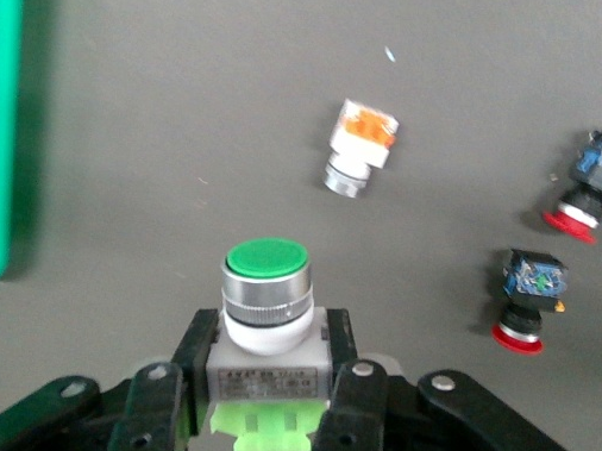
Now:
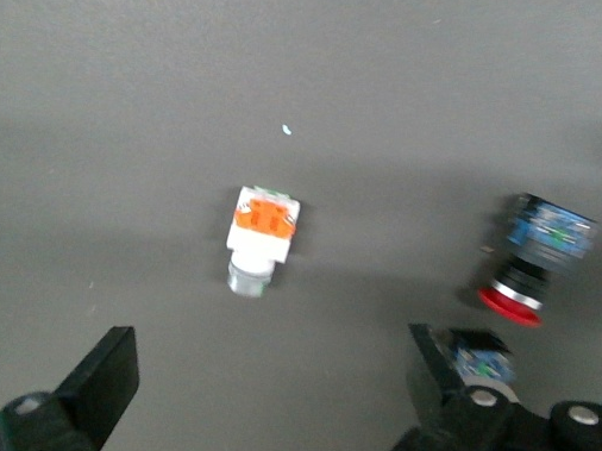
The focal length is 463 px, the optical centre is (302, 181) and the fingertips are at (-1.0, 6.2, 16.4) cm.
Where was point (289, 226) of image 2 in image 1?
[389, 136]
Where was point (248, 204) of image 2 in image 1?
[356, 114]
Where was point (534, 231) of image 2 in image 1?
[601, 160]
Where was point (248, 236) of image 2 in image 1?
[354, 141]
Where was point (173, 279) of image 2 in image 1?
[276, 179]
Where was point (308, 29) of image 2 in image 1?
out of view
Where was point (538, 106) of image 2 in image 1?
out of view
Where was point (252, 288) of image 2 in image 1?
[350, 188]
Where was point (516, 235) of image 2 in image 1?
[583, 163]
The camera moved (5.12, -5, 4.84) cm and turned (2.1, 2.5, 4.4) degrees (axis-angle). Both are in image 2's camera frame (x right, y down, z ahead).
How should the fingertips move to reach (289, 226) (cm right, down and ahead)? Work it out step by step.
Match in image 1: (389, 136)
Lens distortion: small
Without the rotation = (389, 136) rotated by (-2.1, -2.5, -4.4) degrees = (365, 148)
Parallax in y = 148 - 226 = -78 px
Pixels from centre = 148 - 181 = -33 px
Depth = (focal length * move down - pixels from centre * move ahead) / parallax = (463 * (-5) - (-33) * 4.84) / (-78) = (-2315 - (-159.72)) / (-78) = -2155.28 / (-78) = 27.6 cm
Right of the camera = (x - centre x) * depth / focal length = (289 - 302) * 27.6 / 463 = -0.8 cm
Down from the camera = (y - centre y) * depth / focal length = (226 - 181) * 27.6 / 463 = 2.7 cm
From the fingertips = (right, down, depth) - fingertips = (-0.8, 2.7, 27.6) - (-1.0, 6.2, 16.4) = (0.2, -3.5, 11.2) cm
Would closing now pinch that exact spot? no
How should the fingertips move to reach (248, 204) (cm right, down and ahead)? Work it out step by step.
Match in image 1: (356, 114)
Lens distortion: small
Without the rotation = (356, 114) rotated by (-2.1, -2.5, -4.4) degrees = (331, 128)
Parallax in x = 331 - 248 = 83 px
Pixels from centre = 331 - 302 = 29 px
Depth = (focal length * move right - pixels from centre * move ahead) / parallax = (463 * 5.12 - 29 * 4.84) / 83 = (2370.56 - 140.36) / 83 = 2230.2 / 83 = 26.9 cm
Right of the camera = (x - centre x) * depth / focal length = (248 - 302) * 26.9 / 463 = -3.1 cm
Down from the camera = (y - centre y) * depth / focal length = (204 - 181) * 26.9 / 463 = 1.3 cm
From the fingertips = (right, down, depth) - fingertips = (-3.1, 1.3, 26.9) - (-1.0, 6.2, 16.4) = (-2.1, -4.9, 10.5) cm
Would closing now pinch that exact spot? no
